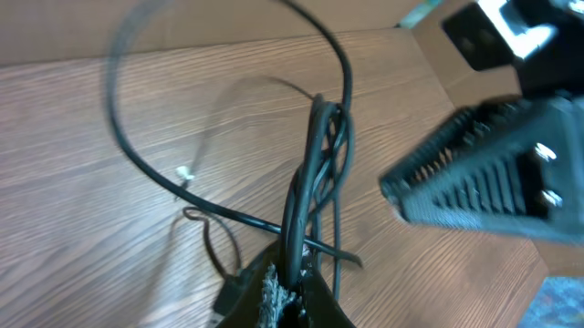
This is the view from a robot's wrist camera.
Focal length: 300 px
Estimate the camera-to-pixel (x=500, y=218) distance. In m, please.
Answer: 0.141 m.
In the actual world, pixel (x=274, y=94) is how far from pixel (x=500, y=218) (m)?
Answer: 0.489 m.
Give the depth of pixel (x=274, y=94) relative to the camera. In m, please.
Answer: 0.581 m.
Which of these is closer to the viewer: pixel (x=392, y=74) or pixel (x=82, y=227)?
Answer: Pixel (x=82, y=227).
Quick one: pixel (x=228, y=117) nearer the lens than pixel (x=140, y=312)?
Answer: Nope.
